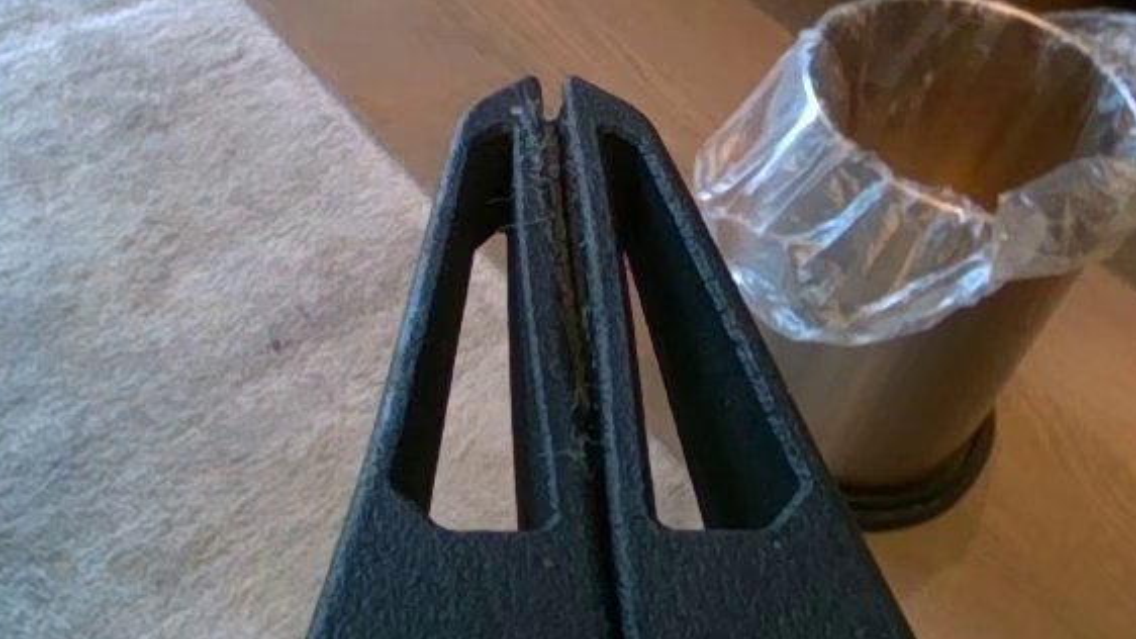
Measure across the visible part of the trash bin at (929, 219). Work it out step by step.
Actual span ≈ 21.4 cm
Opposite edges: (752, 95), (1053, 306)
Apparent span = √((1053 − 752)² + (306 − 95)²) = 368 px
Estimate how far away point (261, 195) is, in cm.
109.7
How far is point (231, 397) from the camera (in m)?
0.960
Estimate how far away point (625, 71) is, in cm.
123.3
